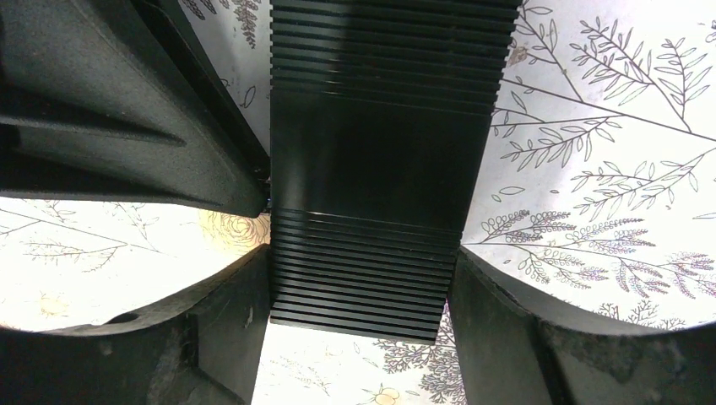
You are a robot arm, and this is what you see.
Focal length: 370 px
What depth would a depth sensor at the camera report for the point at 343,25 in cm? -> 9.8 centimeters.
Is the gap between the camera and the point at 446,324 smaller than 11 centimeters? -> Nope.
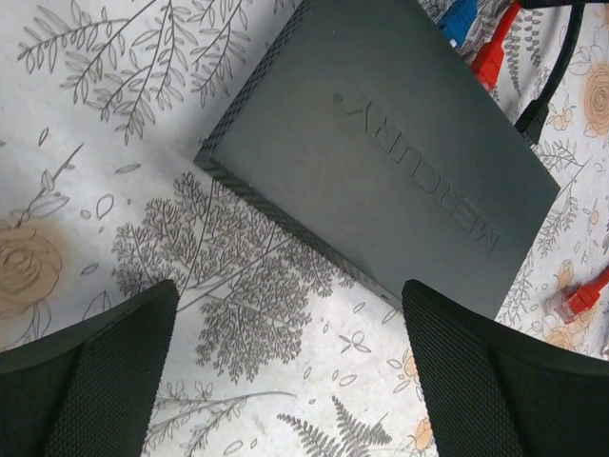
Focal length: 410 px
What depth would a depth sensor at the camera report for the point at 395,439 in cm? -> 21.3 centimeters.
Is the gap between the camera and the point at 499,276 smaller than 8.4 centimeters? -> Nope.
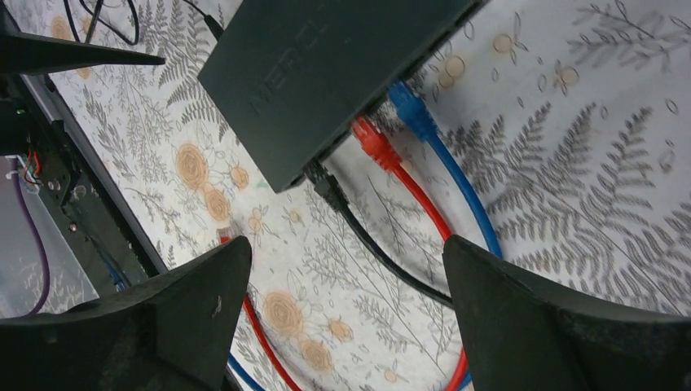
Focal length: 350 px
What depth would a depth sensor at the camera report for the point at 642,165 in cm? -> 15.3 centimeters.
Is the gap between the camera and the point at 12,146 smaller than 59 centimeters? -> Yep.
